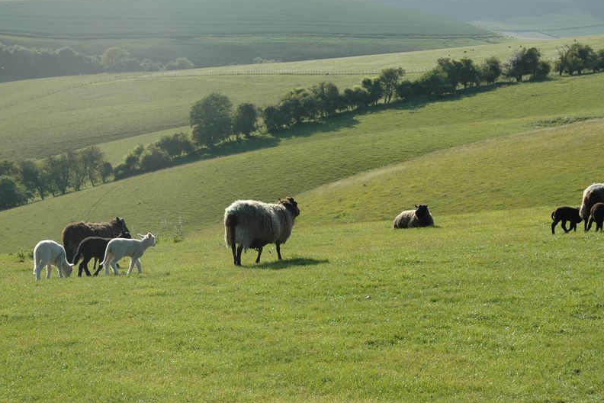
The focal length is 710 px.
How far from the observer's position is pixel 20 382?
13.1 m

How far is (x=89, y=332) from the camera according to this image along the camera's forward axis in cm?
1645

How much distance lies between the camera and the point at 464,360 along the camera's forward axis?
1339cm

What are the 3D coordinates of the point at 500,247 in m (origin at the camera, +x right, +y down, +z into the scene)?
(7.27, 1.69, 25.96)

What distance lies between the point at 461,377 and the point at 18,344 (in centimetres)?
941

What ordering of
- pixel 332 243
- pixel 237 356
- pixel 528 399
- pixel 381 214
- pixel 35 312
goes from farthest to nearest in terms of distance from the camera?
pixel 381 214 > pixel 332 243 > pixel 35 312 > pixel 237 356 > pixel 528 399

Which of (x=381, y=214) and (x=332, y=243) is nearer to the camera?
(x=332, y=243)

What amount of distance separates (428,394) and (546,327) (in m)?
4.52

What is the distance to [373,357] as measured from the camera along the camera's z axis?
13.7 m

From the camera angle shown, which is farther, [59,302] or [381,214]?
[381,214]

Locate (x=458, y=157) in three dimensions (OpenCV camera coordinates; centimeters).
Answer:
(1487, -416, 6732)

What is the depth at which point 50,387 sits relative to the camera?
41.7 feet

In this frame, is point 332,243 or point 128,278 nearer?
point 128,278

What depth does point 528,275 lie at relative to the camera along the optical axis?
1993cm

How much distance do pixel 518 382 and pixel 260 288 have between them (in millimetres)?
9558

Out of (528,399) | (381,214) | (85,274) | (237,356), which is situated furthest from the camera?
(381,214)

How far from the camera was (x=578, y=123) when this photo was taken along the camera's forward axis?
249ft

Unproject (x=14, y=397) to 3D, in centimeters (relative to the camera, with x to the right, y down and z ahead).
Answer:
(-490, 334, 1236)

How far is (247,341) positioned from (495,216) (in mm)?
31142

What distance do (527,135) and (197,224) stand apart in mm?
34233

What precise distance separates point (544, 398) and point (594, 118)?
2913 inches

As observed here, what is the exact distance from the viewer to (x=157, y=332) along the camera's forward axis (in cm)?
1610

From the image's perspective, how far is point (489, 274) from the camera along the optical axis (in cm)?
2026
